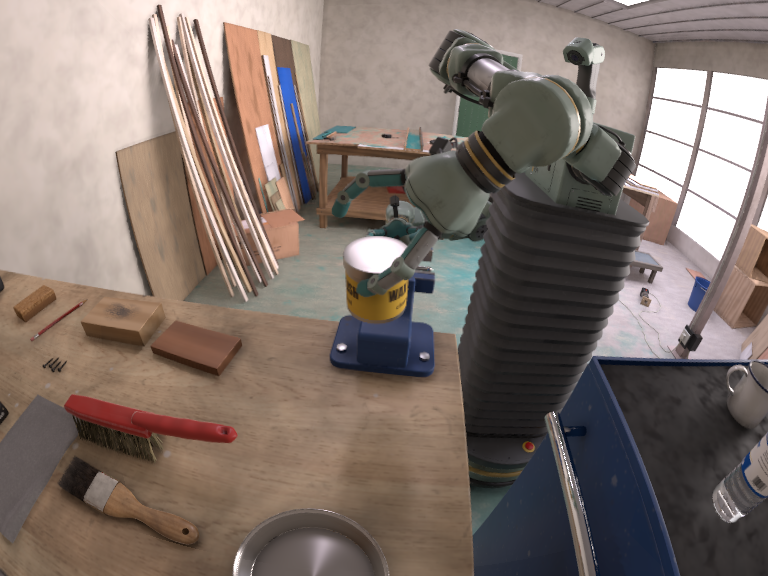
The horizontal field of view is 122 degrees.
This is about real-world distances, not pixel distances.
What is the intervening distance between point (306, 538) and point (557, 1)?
5964 millimetres

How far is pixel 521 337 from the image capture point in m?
0.924

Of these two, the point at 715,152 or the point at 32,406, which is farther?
the point at 715,152

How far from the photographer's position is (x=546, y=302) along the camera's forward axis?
869 mm

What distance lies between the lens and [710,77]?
274.3 cm

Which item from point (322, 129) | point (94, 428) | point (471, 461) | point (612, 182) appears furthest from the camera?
point (322, 129)

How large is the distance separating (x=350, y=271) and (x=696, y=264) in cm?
507.2

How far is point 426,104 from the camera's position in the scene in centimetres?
486.6

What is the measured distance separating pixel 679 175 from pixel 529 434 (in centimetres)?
500.1

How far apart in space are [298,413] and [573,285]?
716 millimetres

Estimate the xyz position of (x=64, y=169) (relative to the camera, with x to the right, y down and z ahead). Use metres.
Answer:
(-1.370, -0.508, 1.062)

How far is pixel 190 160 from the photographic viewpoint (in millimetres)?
1707

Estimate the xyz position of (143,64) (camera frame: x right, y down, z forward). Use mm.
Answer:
(-1288, -1197, 1373)

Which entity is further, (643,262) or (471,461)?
(643,262)

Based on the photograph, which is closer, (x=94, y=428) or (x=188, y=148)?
(x=94, y=428)

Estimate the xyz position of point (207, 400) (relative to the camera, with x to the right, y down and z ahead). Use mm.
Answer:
(-262, 167, 475)

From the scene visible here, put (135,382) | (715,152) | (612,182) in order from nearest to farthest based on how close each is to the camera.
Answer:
(135,382), (612,182), (715,152)

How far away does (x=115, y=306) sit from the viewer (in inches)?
22.80

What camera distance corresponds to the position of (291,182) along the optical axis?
11.035 feet

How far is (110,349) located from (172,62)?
5.783 ft

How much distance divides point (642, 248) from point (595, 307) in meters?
3.825

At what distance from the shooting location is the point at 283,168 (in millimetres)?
3175

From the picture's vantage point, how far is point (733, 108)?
8.211 feet
